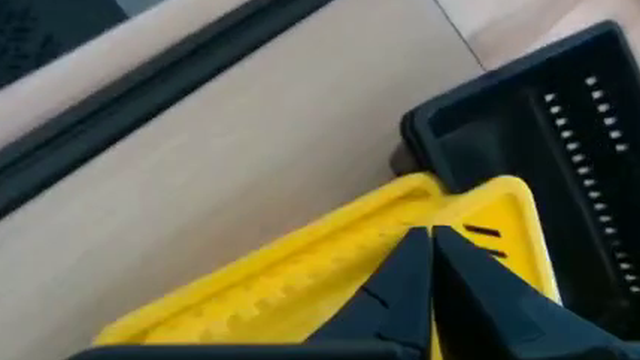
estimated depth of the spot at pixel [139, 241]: 20 centimeters
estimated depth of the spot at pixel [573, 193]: 24 centimeters
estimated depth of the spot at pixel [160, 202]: 20 centimeters
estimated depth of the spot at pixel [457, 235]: 10 centimeters
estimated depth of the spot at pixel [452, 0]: 30 centimeters
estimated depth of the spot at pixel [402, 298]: 7 centimeters
